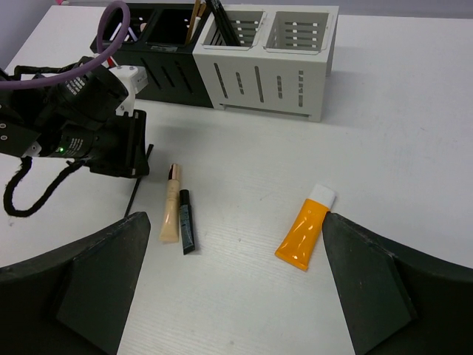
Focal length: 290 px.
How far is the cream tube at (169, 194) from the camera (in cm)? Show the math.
Physical span ≈ 12.0 cm
Edge pixels: (168, 242), (171, 166)
Span in pixels = √((171 - 168)² + (242 - 166)²) = 76 px
Depth = focal length × physical span / span in pixels = 290 × 12.0 / 76 = 45.8 cm
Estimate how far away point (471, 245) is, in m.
0.357
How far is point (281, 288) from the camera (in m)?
0.381
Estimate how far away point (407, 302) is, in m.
0.073
